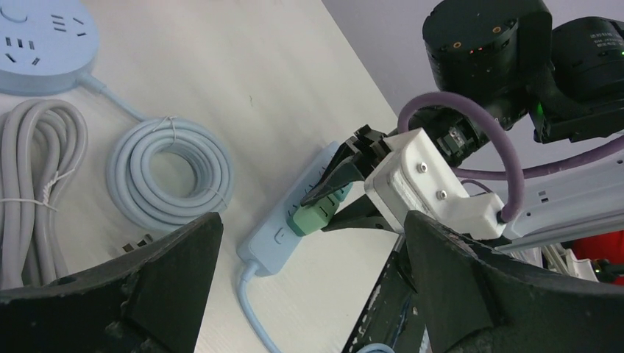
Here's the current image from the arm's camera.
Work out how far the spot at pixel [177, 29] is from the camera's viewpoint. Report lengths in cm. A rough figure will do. It's roughly 38 cm from the lens.
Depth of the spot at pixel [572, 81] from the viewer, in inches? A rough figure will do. Depth: 9 in.
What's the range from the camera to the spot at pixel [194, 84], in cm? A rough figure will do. 37 cm, roughly.
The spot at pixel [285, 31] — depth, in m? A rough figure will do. I'd estimate 0.54 m.
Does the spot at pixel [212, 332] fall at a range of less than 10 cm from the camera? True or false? False
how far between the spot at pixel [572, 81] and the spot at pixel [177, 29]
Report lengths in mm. My estimate is 398 mm.
